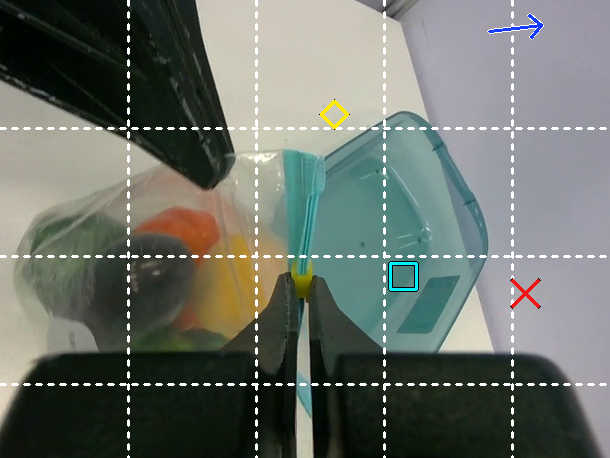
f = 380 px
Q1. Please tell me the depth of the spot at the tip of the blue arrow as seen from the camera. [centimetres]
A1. 58.5 centimeters

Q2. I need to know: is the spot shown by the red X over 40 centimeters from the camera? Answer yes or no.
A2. yes

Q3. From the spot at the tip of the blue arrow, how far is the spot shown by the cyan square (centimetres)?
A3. 44.5 centimeters

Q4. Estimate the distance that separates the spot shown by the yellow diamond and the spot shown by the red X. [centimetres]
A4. 42.7 centimeters

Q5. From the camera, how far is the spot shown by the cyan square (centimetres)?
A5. 56.0 centimeters

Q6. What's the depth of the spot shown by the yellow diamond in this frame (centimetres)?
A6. 57.1 centimeters

